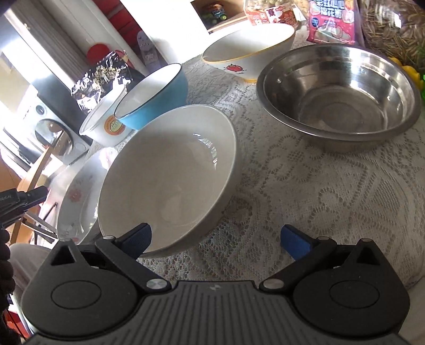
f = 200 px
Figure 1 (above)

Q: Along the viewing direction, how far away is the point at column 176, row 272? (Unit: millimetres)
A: Around 174mm.
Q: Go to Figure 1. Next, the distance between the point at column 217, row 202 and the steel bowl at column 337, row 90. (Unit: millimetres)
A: Around 211mm.
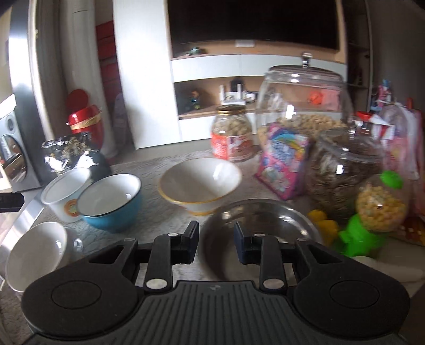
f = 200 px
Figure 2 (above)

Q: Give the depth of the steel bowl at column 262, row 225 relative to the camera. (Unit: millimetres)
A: Around 295mm.
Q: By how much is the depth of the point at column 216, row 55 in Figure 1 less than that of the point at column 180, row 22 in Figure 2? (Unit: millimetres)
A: 994mm.
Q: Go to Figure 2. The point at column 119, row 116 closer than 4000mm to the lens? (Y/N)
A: Y.
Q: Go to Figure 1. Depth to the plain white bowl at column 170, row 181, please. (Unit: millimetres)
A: Around 224mm.
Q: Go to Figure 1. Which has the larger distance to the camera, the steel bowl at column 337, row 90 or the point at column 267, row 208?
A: The steel bowl at column 337, row 90.
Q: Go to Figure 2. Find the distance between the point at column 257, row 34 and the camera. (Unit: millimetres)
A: Around 1420mm.
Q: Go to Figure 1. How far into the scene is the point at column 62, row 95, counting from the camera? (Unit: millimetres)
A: Around 1160mm.
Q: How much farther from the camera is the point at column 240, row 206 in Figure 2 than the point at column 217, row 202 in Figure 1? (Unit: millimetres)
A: 176mm.
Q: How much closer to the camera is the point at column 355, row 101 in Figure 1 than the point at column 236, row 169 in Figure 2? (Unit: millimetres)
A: 201mm.
